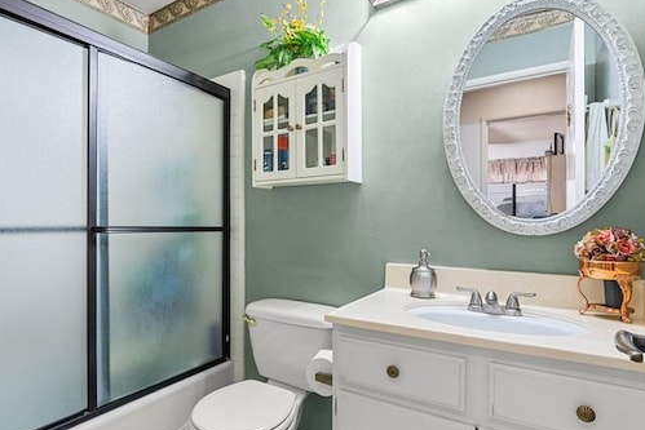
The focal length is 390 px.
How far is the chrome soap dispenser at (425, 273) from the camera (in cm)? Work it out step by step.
Edge pixels: (423, 248), (423, 298)
True span ≈ 18.8 cm
Apparent span = 298 - 248 = 50 px
Depth = focal length * true span / apparent span = 390 * 18.8 / 50 = 146.6 cm
